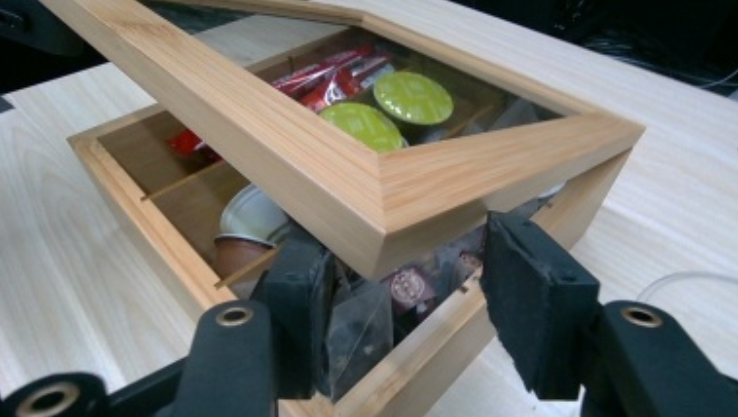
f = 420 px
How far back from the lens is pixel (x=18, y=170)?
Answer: 13.1 inches
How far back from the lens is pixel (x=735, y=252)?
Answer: 11.2 inches
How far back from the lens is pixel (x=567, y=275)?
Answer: 2.7 inches
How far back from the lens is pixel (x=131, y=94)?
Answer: 16.2 inches
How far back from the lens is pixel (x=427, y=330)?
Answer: 6.2 inches
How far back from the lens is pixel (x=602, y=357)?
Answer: 2.5 inches
